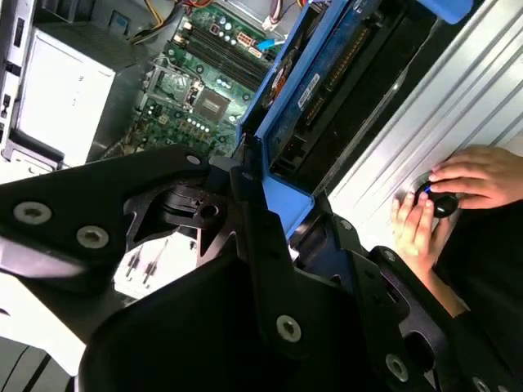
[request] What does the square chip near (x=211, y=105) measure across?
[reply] Something like 4.2 cm.
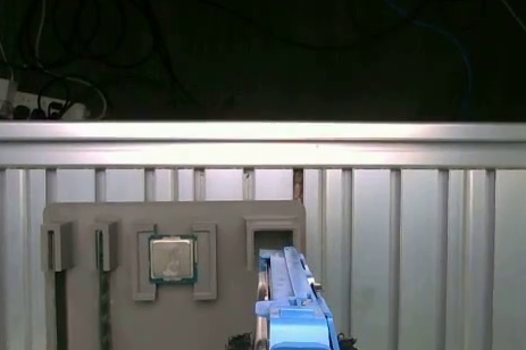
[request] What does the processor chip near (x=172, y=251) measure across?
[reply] Something like 3.5 cm.
